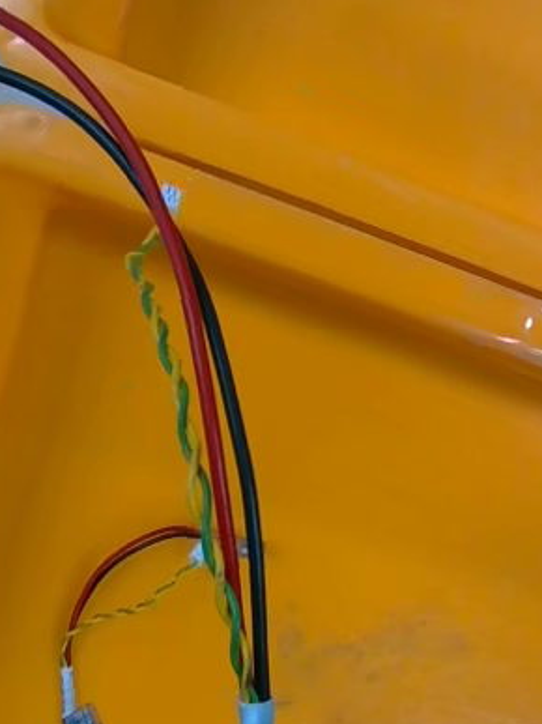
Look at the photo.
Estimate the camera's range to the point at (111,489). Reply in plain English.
The point at (111,489) has a depth from the camera of 269mm.
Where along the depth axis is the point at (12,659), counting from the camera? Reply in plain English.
From the lens, the point at (12,659) is about 276mm away.
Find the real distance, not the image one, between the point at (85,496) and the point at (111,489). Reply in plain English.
The distance separating the point at (85,496) and the point at (111,489) is roughly 10mm.
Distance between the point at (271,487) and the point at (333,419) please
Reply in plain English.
Between the point at (271,487) and the point at (333,419), the distance is 34mm.
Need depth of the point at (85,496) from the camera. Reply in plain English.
In camera coordinates, the point at (85,496) has a depth of 269mm.
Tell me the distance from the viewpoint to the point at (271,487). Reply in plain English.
The distance from the camera to the point at (271,487) comes out to 271mm.
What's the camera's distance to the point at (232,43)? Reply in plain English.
Measured from the camera, the point at (232,43) is 252mm away.
